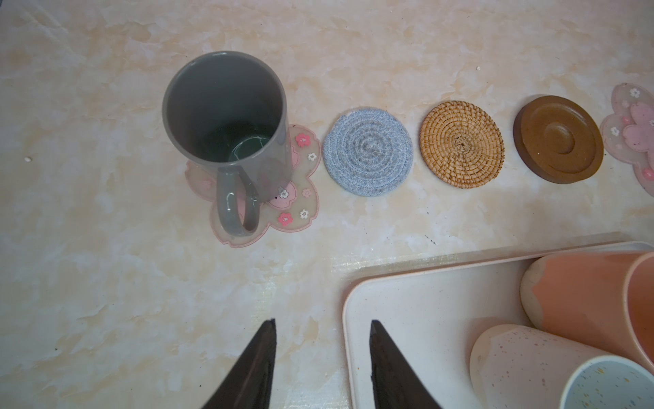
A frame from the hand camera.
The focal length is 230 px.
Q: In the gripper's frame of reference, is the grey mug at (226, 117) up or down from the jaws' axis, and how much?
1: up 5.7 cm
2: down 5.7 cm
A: 1
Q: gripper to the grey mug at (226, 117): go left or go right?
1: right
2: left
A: 2
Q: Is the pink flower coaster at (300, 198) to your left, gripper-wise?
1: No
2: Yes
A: 2
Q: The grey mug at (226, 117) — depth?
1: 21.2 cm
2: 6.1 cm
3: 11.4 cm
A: 1
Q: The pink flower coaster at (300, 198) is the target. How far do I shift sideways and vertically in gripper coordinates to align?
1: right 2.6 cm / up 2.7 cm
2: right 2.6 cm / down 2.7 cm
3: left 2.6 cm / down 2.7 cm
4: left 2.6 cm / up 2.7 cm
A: 3
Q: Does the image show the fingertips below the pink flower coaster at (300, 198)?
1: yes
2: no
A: 1
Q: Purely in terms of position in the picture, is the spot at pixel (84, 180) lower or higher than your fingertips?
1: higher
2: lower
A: 1
